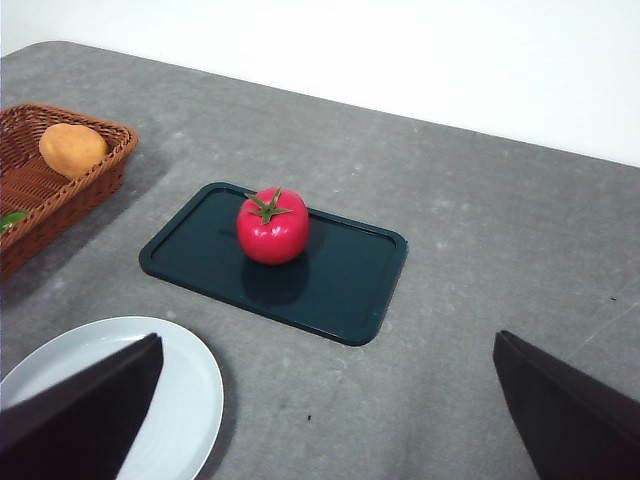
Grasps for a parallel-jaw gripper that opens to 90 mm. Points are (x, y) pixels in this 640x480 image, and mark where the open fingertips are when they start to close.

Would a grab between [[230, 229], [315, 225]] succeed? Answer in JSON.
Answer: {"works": true}

